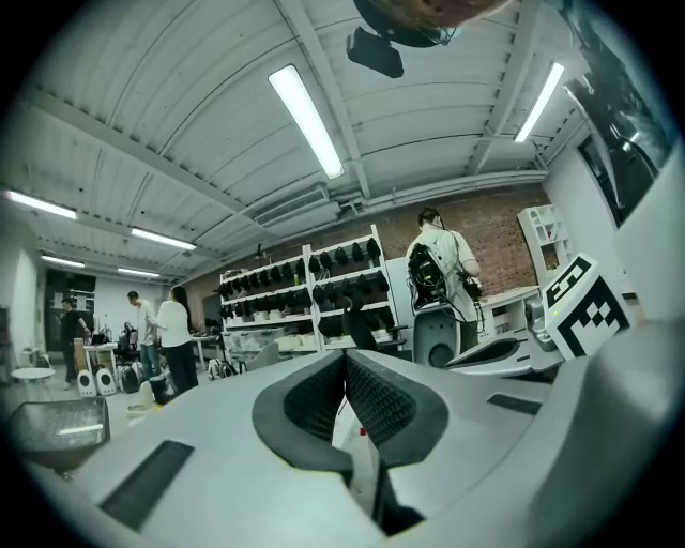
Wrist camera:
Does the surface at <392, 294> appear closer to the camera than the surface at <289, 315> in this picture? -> Yep.
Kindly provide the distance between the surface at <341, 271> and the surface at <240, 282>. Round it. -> It's about 1.8 m.
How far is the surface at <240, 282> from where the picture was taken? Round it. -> It's roughly 2.6 m from the lens.
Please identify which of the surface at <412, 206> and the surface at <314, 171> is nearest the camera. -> That would be the surface at <314, 171>.
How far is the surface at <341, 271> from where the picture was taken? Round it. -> It's roughly 2.7 m from the lens.
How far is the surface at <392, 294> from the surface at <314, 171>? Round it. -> Just about 2.0 m.
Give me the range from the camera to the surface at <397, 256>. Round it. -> Close to 2.6 m.
